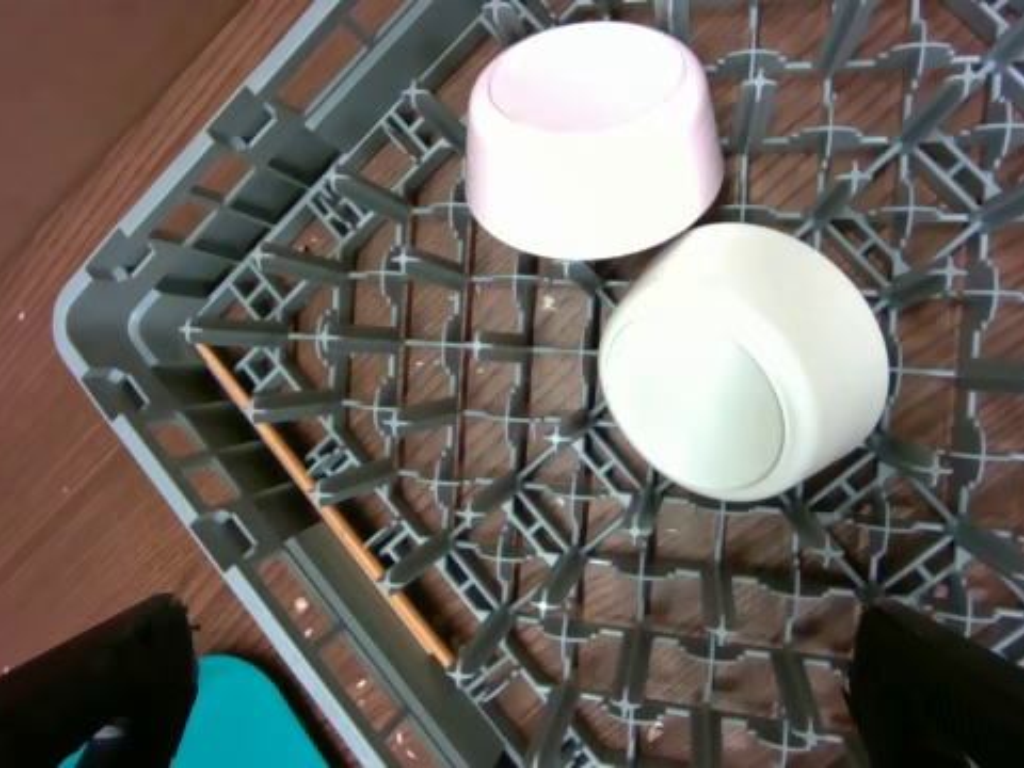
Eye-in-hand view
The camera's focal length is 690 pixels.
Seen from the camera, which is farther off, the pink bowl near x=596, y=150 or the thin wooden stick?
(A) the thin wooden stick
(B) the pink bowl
A
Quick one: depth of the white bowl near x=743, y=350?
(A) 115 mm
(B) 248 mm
B
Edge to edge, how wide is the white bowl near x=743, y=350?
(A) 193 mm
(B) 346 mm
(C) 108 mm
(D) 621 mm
C
